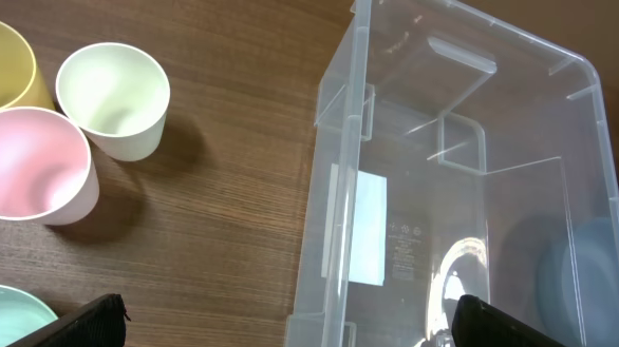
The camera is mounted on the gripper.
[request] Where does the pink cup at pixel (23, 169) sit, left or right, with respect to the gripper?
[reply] left
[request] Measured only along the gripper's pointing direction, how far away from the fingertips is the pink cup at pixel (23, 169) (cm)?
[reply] 18.2 cm
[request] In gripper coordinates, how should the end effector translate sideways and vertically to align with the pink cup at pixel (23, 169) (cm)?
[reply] left 21.4 cm; down 3.2 cm
